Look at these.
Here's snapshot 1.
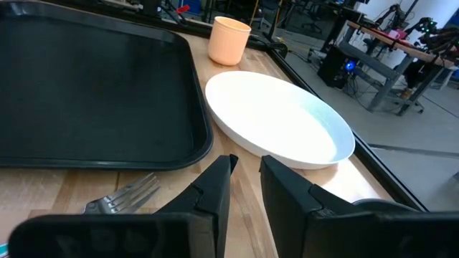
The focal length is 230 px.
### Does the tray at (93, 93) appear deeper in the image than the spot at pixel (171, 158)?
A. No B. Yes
B. Yes

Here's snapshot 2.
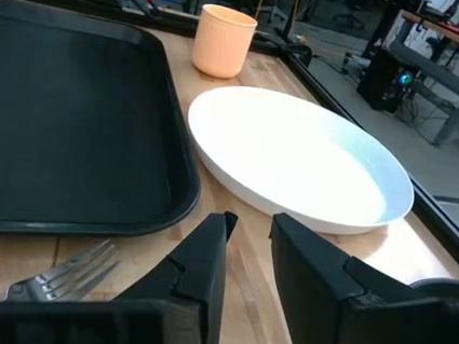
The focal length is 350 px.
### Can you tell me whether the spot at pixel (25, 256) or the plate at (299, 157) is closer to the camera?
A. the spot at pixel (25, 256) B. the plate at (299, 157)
A. the spot at pixel (25, 256)

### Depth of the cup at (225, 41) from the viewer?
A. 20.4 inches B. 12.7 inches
A. 20.4 inches

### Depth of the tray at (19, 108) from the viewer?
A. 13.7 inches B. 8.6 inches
A. 13.7 inches

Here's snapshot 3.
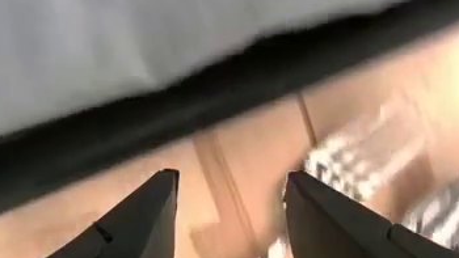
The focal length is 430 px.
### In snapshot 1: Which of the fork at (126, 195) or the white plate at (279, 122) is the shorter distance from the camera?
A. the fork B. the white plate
A. the fork

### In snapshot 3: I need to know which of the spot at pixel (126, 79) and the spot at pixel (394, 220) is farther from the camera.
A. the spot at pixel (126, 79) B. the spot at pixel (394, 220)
B. the spot at pixel (394, 220)

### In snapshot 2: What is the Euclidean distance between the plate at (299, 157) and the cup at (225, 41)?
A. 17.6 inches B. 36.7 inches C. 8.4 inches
C. 8.4 inches

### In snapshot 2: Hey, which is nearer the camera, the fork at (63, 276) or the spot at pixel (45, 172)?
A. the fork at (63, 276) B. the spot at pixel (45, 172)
A. the fork at (63, 276)

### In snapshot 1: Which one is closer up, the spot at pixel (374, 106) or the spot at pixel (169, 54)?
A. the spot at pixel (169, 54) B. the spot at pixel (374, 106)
A. the spot at pixel (169, 54)

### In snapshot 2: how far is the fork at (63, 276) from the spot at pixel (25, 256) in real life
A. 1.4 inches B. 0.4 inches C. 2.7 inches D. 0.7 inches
A. 1.4 inches

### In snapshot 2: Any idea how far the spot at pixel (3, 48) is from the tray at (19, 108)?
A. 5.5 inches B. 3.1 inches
A. 5.5 inches

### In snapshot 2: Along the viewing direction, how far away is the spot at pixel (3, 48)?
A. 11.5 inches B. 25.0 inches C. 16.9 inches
C. 16.9 inches

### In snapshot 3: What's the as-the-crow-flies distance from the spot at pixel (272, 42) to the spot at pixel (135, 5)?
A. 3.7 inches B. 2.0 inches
B. 2.0 inches

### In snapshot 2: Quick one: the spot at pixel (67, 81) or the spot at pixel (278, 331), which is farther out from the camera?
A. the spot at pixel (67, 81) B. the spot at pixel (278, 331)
A. the spot at pixel (67, 81)

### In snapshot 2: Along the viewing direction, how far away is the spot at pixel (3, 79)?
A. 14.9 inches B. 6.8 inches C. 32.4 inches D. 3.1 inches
A. 14.9 inches

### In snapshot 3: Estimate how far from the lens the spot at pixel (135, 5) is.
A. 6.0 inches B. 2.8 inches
A. 6.0 inches

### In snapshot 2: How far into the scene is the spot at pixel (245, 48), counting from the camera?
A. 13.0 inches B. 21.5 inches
B. 21.5 inches

